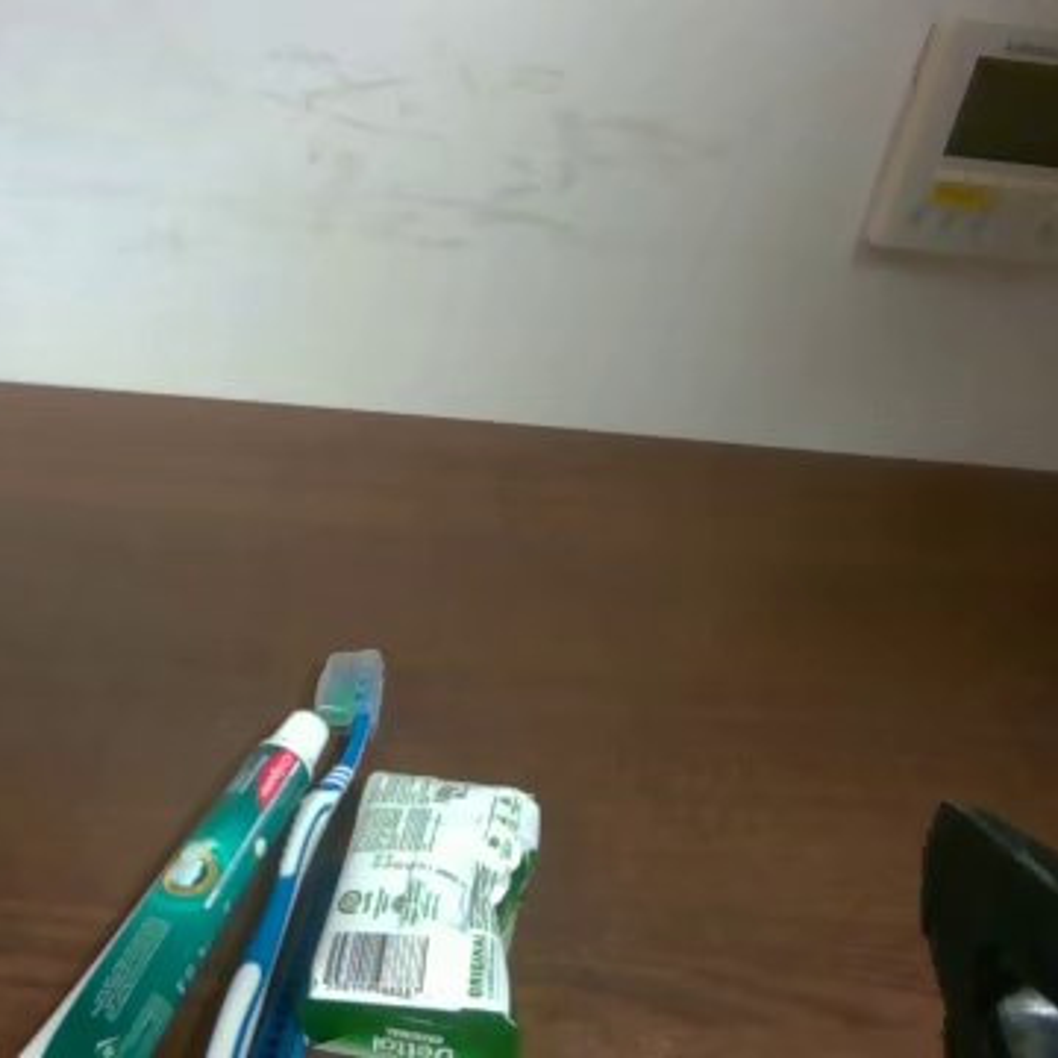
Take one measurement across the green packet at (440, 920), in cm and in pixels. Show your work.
Real span ≈ 4.9 cm
Endpoints: (329, 910), (513, 928)
Span in the image = √((513 − 329)² + (928 − 910)²) = 185 px
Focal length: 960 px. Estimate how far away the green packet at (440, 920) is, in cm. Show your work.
Distance from the camera = focal length × real span ÷ span in the image = 960 × 4.9 ÷ 185 = 25.4 cm
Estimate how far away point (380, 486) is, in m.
0.54
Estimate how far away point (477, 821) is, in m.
0.28
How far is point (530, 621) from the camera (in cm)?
43.8
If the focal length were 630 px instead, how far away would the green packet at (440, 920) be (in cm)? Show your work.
Distance from the camera = focal length × real span ÷ span in the image = 630 × 4.9 ÷ 185 = 16.7 cm
